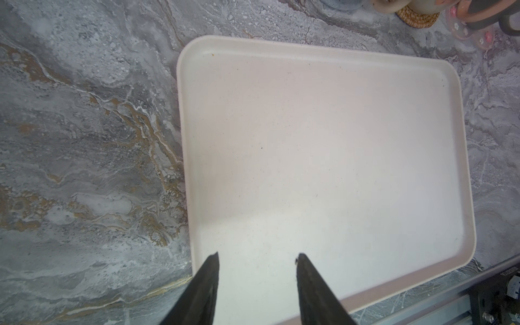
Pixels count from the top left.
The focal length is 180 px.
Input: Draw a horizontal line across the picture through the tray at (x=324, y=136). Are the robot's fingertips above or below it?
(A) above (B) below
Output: B
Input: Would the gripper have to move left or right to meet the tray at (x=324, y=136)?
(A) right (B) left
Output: A
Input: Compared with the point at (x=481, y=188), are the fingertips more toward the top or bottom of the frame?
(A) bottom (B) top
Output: A
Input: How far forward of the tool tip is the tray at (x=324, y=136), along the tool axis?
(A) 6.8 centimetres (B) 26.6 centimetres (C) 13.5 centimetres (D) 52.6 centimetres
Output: C
